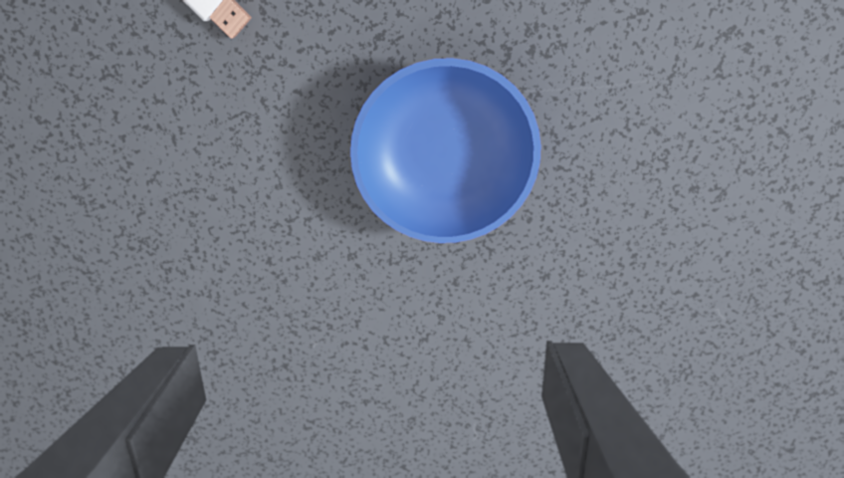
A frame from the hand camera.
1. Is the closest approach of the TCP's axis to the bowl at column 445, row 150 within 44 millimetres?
Yes.
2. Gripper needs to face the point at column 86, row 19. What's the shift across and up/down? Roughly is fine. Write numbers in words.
Left: one hundred thirty-seven millimetres / up: sixty-two millimetres.
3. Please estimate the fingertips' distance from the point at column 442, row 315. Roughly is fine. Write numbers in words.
One hundred ninety-five millimetres.
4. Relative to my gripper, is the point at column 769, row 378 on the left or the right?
Right.
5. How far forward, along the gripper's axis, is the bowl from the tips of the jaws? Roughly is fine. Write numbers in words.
One hundred sixty-four millimetres.
